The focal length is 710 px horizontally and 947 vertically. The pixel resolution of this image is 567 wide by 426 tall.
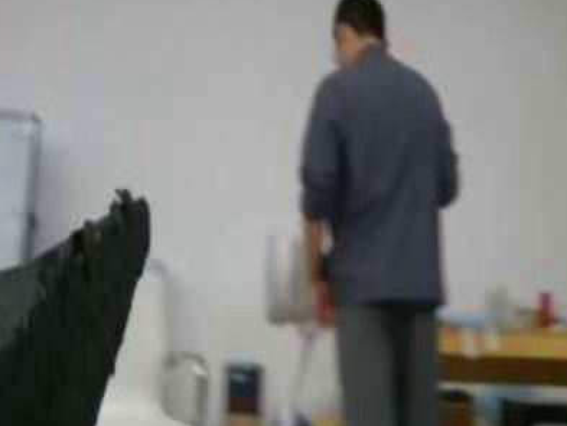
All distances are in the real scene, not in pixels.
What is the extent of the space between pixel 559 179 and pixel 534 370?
1163 mm

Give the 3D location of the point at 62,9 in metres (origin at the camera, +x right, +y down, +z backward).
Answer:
(-1.305, -0.926, -4.494)

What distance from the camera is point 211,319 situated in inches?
166.03

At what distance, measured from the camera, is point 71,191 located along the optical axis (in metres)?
4.38

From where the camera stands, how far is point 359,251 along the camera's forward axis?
209.0cm

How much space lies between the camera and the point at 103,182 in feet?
14.31

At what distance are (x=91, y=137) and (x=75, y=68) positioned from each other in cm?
33.4

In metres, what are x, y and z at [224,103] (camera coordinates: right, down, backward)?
(-0.334, -0.501, -4.364)

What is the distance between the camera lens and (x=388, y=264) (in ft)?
6.79

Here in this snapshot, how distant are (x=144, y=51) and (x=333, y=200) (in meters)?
2.61

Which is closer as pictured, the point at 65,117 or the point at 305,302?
the point at 305,302

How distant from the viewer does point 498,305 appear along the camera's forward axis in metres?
3.37

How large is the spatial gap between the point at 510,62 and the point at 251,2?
5.330 feet

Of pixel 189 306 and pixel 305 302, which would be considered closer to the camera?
pixel 305 302

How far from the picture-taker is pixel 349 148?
82.86 inches

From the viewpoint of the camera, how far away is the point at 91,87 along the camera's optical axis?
174.68 inches

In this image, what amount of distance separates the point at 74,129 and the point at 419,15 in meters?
2.15

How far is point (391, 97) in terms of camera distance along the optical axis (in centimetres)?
211.6

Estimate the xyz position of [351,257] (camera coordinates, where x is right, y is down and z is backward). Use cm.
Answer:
(21.1, 9.8, -210.0)

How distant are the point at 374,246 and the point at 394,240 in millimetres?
62
